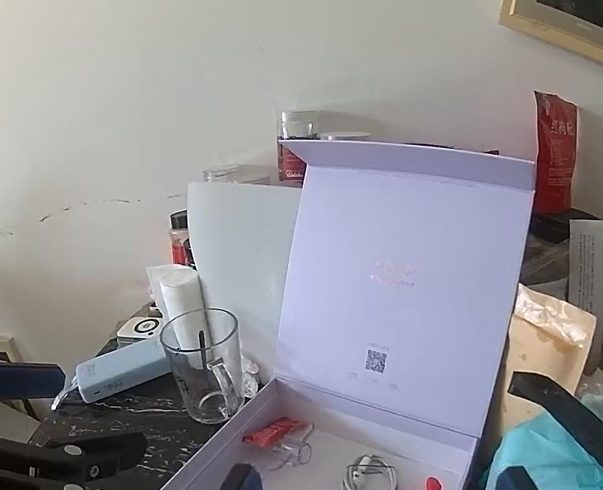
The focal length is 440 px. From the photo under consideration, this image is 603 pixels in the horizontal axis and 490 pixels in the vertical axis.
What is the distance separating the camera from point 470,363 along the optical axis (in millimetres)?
346

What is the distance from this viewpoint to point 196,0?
0.61 metres

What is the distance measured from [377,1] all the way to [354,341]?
0.47m

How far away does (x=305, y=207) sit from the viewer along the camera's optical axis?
1.468ft

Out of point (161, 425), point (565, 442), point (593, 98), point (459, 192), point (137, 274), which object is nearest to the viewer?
point (565, 442)

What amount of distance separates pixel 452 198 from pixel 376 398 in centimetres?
19.9

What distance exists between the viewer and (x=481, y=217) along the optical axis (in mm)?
355

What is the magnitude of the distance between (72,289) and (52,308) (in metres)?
0.09

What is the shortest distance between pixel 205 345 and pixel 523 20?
23.50 inches

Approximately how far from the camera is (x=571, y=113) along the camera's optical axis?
515 mm

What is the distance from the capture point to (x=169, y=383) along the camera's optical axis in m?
0.55

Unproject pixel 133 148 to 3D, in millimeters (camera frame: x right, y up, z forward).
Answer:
(-286, 176, 696)

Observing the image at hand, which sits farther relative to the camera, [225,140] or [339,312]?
[225,140]

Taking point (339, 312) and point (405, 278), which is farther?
point (339, 312)

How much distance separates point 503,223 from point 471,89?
305mm

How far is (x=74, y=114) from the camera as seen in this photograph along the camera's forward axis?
0.70m

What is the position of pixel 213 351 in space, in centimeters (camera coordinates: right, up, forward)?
(-9.0, -10.3, 42.6)

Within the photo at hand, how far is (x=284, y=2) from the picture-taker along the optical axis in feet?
1.91

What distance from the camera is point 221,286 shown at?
0.52 metres

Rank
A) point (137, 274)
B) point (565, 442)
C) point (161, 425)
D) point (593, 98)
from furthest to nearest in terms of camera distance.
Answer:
point (137, 274) > point (593, 98) > point (161, 425) > point (565, 442)

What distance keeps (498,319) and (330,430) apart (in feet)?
0.70

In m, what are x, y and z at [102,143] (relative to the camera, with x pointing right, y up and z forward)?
(-0.350, 0.195, 0.704)

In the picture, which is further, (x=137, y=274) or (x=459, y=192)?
(x=137, y=274)
